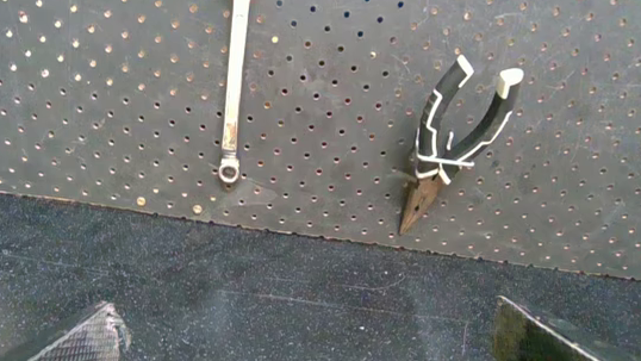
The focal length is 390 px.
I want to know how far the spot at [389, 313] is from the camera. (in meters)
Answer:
0.30 meters
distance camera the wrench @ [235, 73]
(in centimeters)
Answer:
30 centimeters
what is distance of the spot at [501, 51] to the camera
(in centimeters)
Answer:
31 centimeters
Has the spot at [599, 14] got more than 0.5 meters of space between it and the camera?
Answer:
Nope
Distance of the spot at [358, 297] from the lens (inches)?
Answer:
12 inches
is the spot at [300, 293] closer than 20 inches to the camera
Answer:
Yep
